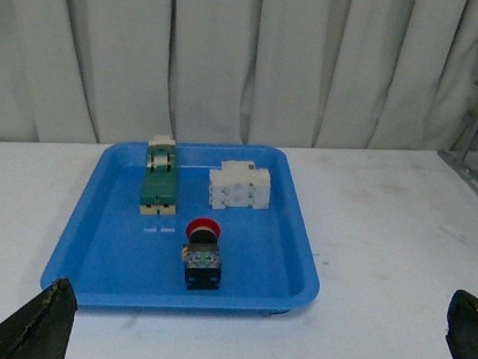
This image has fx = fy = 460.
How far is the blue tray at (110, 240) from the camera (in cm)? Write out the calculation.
Actual span ≈ 26.1 cm
Edge pixels: (69, 224), (305, 231)
Span in the image = √((305 − 69)² + (231 − 224)²) = 236 px
Depth = focal length × actual span / span in the image = 460 × 26.1 / 236 = 50.9 cm
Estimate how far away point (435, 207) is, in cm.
60.8
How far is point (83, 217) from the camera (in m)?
0.524
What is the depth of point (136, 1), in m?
0.623
